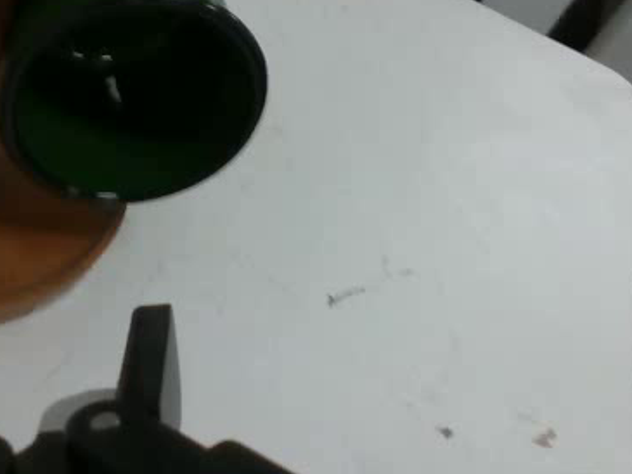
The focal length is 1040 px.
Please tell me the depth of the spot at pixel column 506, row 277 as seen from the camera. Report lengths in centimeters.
About 50.0 centimetres.
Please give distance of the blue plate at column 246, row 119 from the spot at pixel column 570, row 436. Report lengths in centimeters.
This photo doesn't show any blue plate.
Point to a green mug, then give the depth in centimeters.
column 132, row 97, 39.7 centimetres
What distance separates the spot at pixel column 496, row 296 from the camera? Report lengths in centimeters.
Estimated at 48.9 centimetres.
